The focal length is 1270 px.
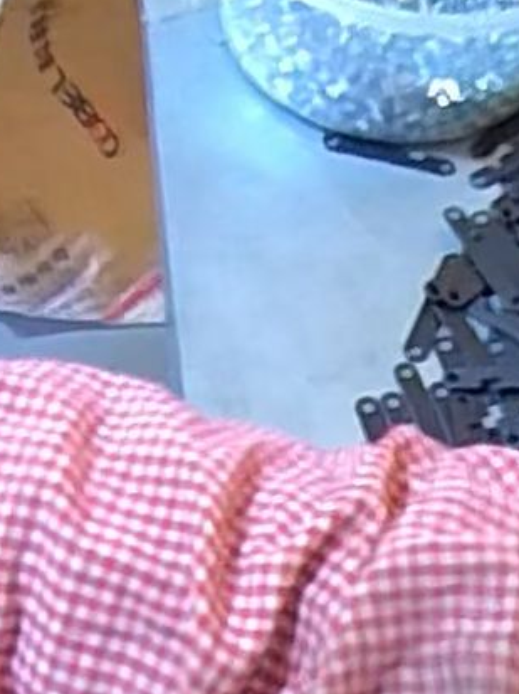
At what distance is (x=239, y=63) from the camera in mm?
514

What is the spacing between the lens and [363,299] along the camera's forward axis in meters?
0.453

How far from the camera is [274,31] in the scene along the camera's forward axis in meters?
0.493

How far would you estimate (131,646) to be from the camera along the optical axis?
1.002 feet

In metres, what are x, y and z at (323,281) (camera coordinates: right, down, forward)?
(0.023, -0.024, 0.456)

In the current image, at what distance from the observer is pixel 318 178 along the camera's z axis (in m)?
0.486

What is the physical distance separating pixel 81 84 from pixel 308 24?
907mm

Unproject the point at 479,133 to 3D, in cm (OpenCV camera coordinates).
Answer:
(8.8, -8.6, 51.1)

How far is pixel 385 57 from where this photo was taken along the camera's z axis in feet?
1.582

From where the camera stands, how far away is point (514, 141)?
511 mm

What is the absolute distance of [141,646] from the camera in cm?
30.6

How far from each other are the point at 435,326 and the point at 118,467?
164 millimetres

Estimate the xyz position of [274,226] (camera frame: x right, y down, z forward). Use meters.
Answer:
(0.005, -0.045, 0.466)

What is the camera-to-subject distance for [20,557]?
0.309 m
